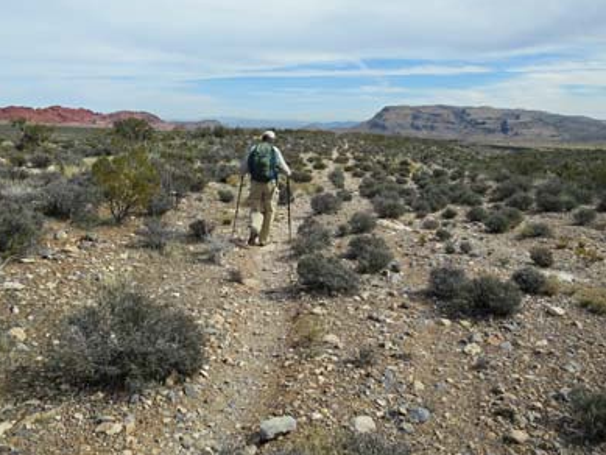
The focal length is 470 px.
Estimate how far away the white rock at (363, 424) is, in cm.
490.2
